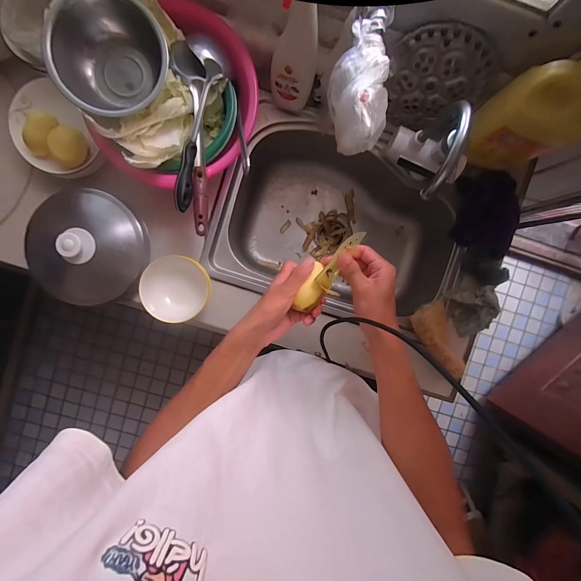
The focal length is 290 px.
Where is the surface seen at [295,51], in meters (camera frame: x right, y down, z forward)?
(0.008, -0.406, 0.496)

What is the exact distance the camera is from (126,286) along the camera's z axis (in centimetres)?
60.1

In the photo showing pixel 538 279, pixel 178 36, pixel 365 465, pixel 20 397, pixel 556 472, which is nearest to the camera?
pixel 365 465

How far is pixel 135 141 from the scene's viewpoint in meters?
0.511

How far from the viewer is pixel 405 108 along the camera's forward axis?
59.4 centimetres

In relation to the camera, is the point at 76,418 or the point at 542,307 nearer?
the point at 76,418

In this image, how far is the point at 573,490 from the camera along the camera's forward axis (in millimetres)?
1137

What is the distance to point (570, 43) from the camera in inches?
16.79

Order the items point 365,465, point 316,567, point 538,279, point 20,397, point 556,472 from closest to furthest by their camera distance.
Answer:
point 316,567 < point 365,465 < point 556,472 < point 20,397 < point 538,279

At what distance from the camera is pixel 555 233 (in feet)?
4.669

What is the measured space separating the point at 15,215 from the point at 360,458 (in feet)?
2.674

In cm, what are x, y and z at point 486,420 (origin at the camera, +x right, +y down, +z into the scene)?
(102.3, 68.2, 152.4)

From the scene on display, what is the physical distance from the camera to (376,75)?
1.202ft

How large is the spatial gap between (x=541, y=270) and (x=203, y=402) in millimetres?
1842

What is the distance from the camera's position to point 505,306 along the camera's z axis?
1497 mm

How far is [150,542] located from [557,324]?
6.667 feet

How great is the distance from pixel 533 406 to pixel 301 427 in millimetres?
1444

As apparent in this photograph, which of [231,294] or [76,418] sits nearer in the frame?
[231,294]

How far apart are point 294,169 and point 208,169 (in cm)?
33.2

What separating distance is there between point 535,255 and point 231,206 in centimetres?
160.6

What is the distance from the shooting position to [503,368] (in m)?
1.548

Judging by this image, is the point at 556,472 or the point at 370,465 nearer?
the point at 370,465

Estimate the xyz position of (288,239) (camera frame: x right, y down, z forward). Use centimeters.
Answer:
(-0.7, -14.7, 83.6)
